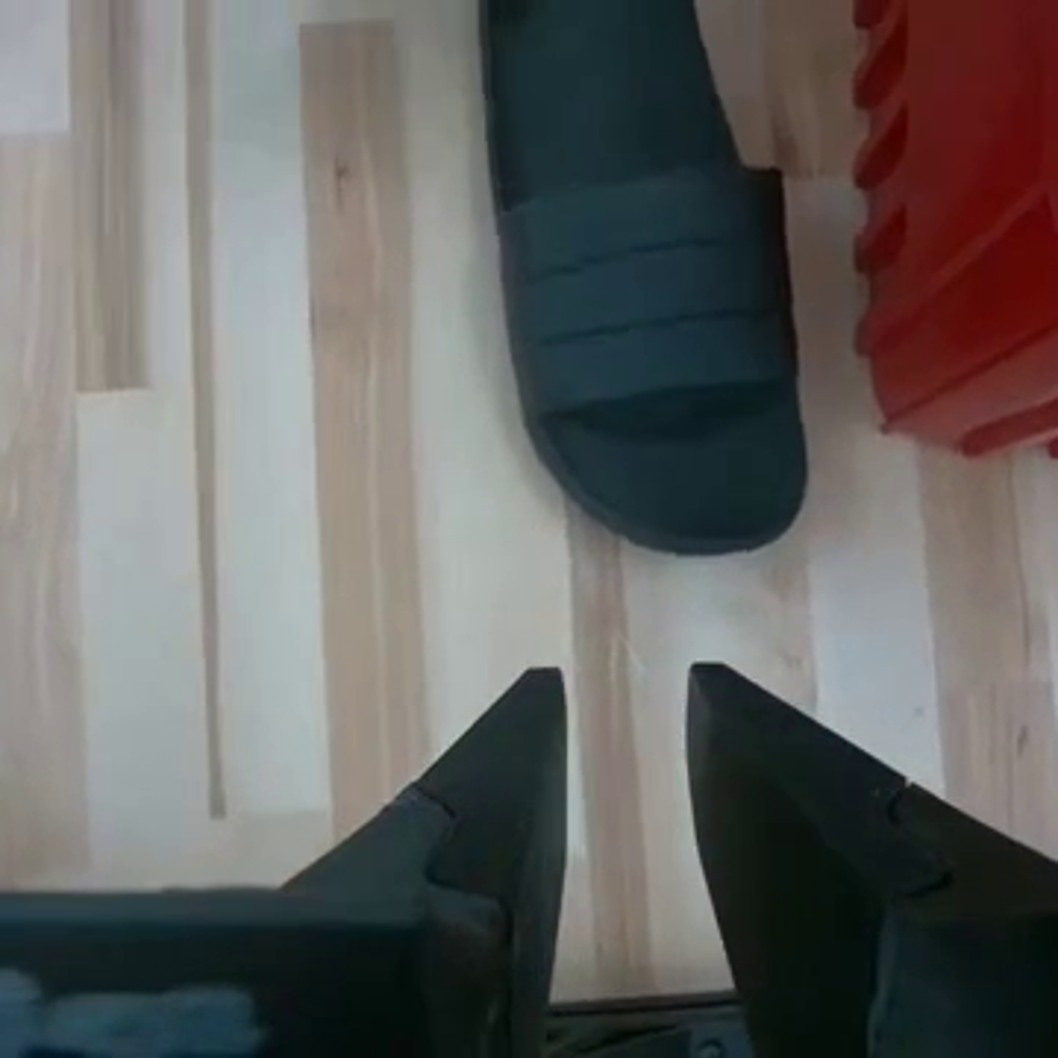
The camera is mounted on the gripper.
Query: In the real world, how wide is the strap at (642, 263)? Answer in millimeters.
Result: 64 millimeters
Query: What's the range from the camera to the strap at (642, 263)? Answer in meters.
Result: 0.298 meters
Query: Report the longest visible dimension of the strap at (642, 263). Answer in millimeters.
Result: 90 millimeters
